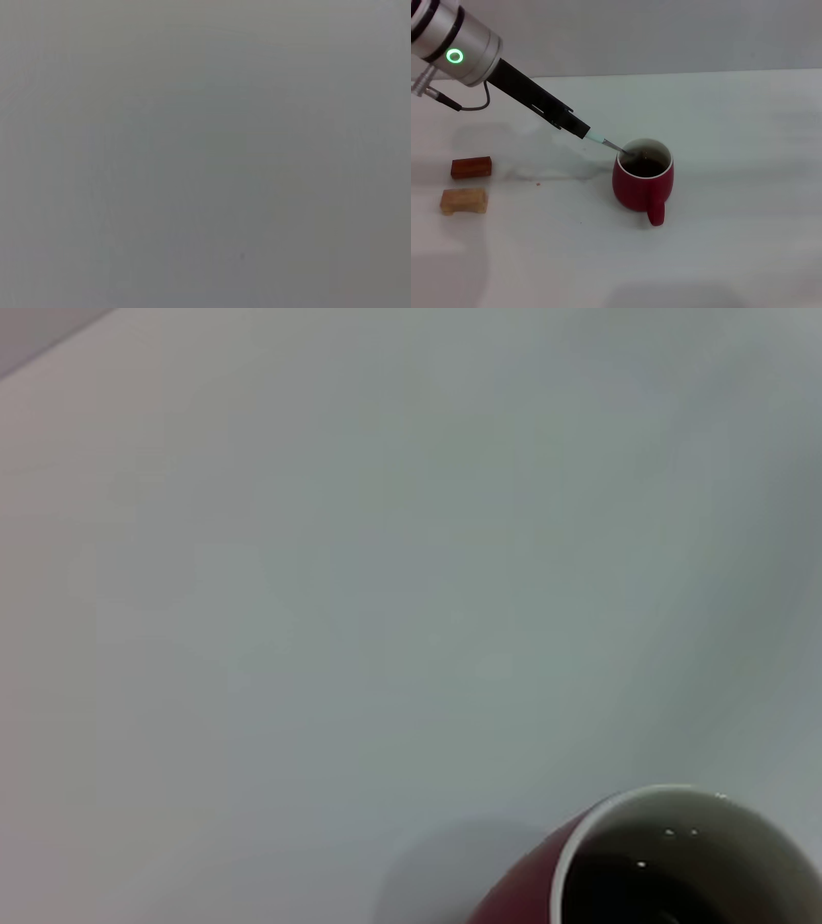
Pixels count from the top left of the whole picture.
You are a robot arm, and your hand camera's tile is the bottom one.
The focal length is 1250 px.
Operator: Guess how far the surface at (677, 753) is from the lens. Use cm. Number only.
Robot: 42.4
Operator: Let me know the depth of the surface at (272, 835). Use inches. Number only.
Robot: 14.7
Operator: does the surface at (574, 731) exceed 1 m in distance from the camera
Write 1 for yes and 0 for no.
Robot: 0
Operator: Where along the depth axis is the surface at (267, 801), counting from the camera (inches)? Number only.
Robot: 14.9
